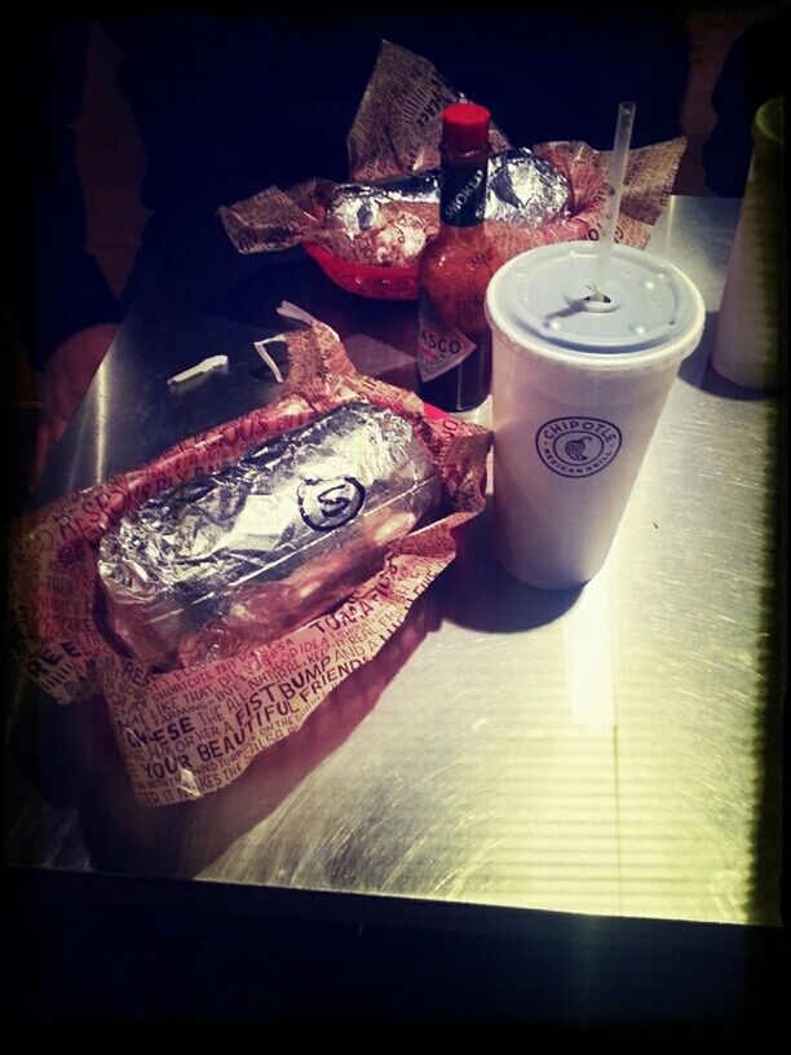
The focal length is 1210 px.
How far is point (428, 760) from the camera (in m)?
0.56
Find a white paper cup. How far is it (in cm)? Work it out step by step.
Pixel: (577, 397)
Opposite edges: (540, 586), (615, 247)
Apparent size = sqrt((615 - 540)^2 + (586 - 247)^2) = 347 px
True size ≈ 15.4 cm
Depth = focal length * true size / apparent size = 1210 * 15.4 / 347 = 53.7 cm
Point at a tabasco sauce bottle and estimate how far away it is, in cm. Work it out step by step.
Pixel: (459, 270)
Opposite edges: (451, 410), (467, 102)
Apparent size = sqrt((467 - 451)^2 + (410 - 102)^2) = 308 px
True size ≈ 16.5 cm
Depth = focal length * true size / apparent size = 1210 * 16.5 / 308 = 64.8 cm
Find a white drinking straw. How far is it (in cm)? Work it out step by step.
Pixel: (611, 198)
Opposite edges: (596, 299), (630, 102)
Apparent size = sqrt((630 - 596)^2 + (299 - 102)^2) = 200 px
True size ≈ 8.3 cm
Depth = focal length * true size / apparent size = 1210 * 8.3 / 200 = 50.2 cm
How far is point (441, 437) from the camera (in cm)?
62.6
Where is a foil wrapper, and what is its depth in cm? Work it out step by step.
Pixel: (266, 537)
Opposite edges: (111, 625), (424, 449)
Apparent size = sqrt((424 - 111)^2 + (625 - 449)^2) = 359 px
True size ≈ 17.1 cm
Depth = focal length * true size / apparent size = 1210 * 17.1 / 359 = 57.6 cm
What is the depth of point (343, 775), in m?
0.55
